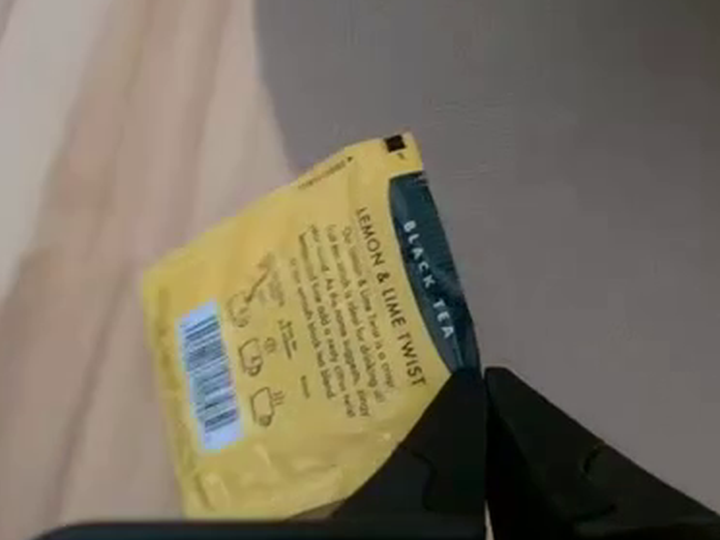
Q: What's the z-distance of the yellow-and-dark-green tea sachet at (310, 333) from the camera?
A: About 121 mm.
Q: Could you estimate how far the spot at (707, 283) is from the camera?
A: That's 153 mm.
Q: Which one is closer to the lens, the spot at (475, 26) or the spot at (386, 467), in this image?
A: That's the spot at (386, 467).
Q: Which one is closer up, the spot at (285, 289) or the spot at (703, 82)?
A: The nearer one is the spot at (285, 289).
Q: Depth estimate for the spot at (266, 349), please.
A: It's 124 mm away.
